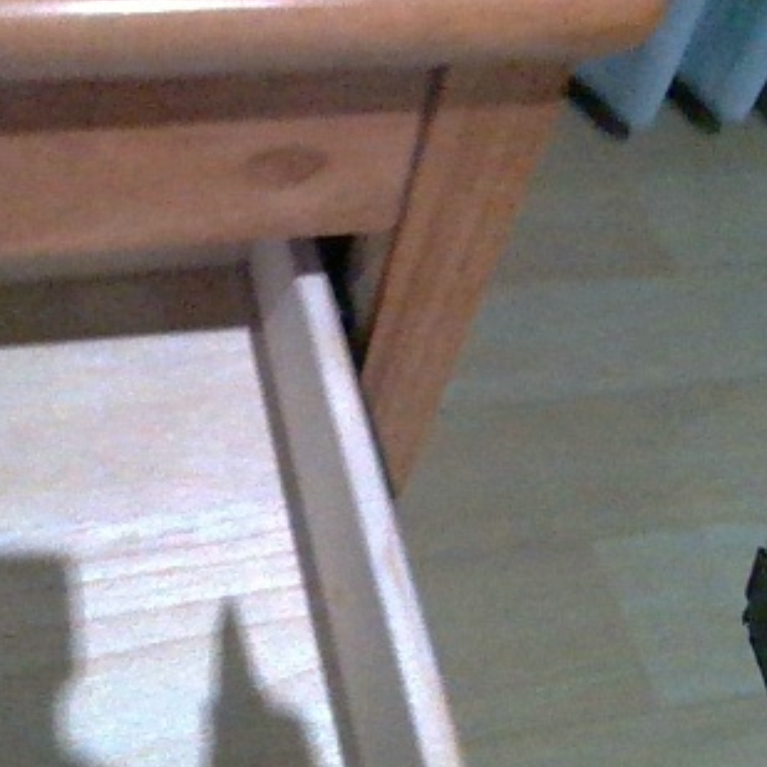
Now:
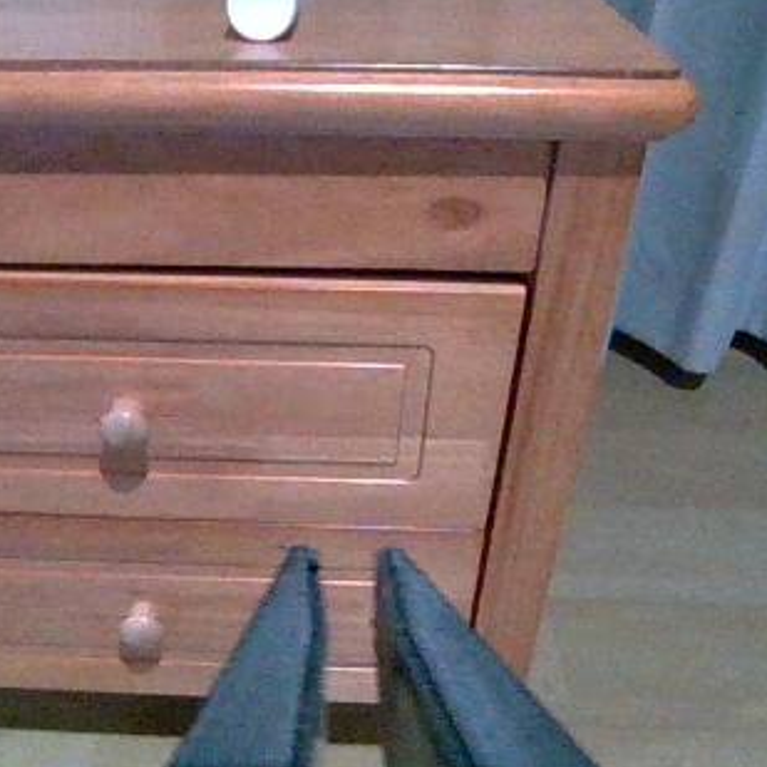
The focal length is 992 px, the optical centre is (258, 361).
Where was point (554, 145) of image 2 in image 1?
[438, 72]
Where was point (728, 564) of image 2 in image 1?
[540, 352]
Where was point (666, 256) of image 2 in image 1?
out of view
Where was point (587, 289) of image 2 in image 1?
[466, 243]
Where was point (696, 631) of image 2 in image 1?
[511, 436]
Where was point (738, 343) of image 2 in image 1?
hidden
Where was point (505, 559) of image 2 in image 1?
hidden
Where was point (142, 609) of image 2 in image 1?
out of view
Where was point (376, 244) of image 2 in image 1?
[165, 216]
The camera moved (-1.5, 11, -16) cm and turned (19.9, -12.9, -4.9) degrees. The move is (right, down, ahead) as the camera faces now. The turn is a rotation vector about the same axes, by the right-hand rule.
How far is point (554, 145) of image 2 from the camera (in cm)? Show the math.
Same point in image 1: (438, 72)
Lens distortion: small
Corrected for the turn = (438, 72) rotated by (-19.9, 12.9, 4.9) degrees = (684, 445)
Shift in y = 445 - 145 = 300 px
Pixels from centre = 445 - 361 = 84 px
Depth = (focal length * move down - pixels from centre * move ahead) / shift = (992 * 11 - 84 * (-16)) / 300 = (10912 - (-1344)) / 300 = 12256 / 300 = 40.9 cm
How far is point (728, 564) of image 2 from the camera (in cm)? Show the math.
Same point in image 1: (540, 352)
Lens distortion: small
Corrected for the turn = (540, 352) rotated by (-19.9, 12.9, 4.9) degrees = (818, 769)
Shift in y = 769 - 564 = 205 px
Pixels from centre = 769 - 361 = 408 px
Depth = (focal length * move down - pixels from centre * move ahead) / shift = (992 * 11 - 408 * (-16)) / 205 = (10912 - (-6528)) / 205 = 17440 / 205 = 85.1 cm
